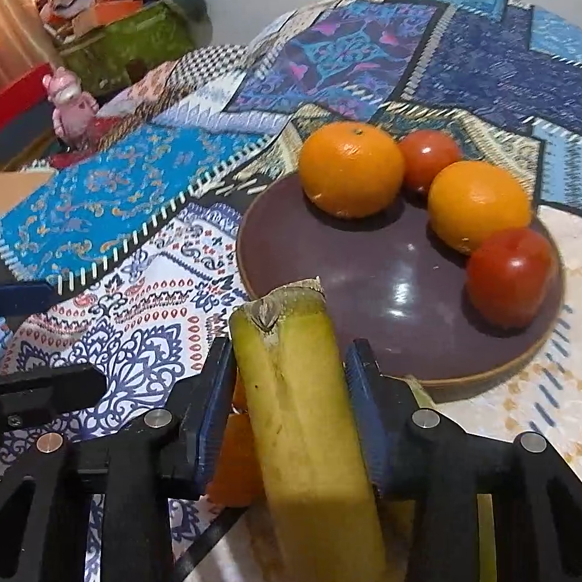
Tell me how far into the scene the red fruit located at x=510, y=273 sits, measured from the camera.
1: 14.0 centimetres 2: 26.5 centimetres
1

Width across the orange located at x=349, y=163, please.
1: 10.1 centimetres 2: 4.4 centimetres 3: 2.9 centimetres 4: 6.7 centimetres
4

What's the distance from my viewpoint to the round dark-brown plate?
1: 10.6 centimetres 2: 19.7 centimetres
2

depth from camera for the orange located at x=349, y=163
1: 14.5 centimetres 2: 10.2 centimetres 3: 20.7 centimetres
3

